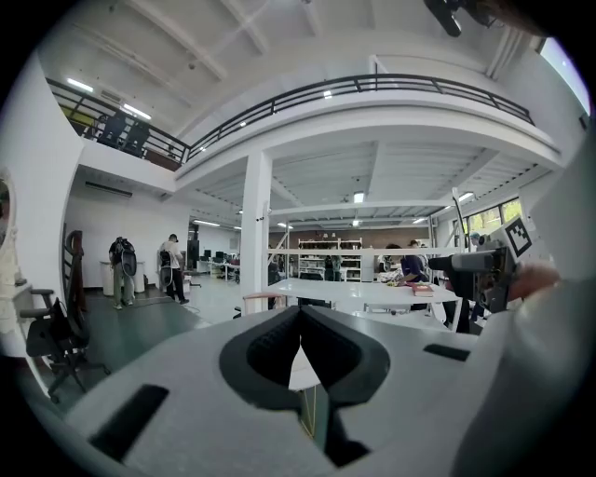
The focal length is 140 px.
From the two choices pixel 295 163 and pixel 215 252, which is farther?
pixel 215 252

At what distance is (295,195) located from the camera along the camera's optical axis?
3676 millimetres

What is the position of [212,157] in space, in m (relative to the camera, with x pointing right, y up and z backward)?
(-1.433, 1.359, -1.977)

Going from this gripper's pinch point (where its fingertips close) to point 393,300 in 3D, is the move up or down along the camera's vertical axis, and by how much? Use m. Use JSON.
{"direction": "down", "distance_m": 0.484}

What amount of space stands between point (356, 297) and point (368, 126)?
5.490 ft

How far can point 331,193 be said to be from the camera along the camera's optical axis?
3.427 meters

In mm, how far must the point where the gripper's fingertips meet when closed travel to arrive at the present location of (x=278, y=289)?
1444

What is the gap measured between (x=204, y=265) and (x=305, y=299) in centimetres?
497.4

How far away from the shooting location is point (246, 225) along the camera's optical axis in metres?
1.514

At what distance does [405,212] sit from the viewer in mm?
1426

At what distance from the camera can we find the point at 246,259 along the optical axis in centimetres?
147.4

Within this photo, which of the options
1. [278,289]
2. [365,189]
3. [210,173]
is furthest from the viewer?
[365,189]

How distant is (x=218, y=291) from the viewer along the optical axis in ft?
13.142

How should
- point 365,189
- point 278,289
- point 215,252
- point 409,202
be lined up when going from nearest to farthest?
point 409,202
point 278,289
point 365,189
point 215,252

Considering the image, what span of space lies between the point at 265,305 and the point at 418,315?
183.2 cm

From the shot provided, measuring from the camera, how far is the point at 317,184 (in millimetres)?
3061

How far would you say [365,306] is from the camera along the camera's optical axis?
7.481ft

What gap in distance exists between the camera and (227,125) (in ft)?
7.476

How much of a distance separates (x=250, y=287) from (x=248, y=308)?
22.6 centimetres

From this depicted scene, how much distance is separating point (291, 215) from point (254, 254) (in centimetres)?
62.8

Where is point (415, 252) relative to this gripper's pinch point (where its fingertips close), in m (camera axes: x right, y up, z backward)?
(1.012, -0.075, -0.892)

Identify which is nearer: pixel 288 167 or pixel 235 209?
pixel 288 167

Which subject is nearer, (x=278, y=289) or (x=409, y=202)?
(x=409, y=202)

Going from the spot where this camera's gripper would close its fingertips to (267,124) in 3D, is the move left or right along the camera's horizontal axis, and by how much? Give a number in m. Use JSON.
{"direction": "left", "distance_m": 0.382}

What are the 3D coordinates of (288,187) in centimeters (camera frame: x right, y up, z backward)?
(-22.4, 120.4, -323.4)

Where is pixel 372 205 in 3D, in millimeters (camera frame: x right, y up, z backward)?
(677, 295, -1161)

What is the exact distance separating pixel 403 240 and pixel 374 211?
410.8cm
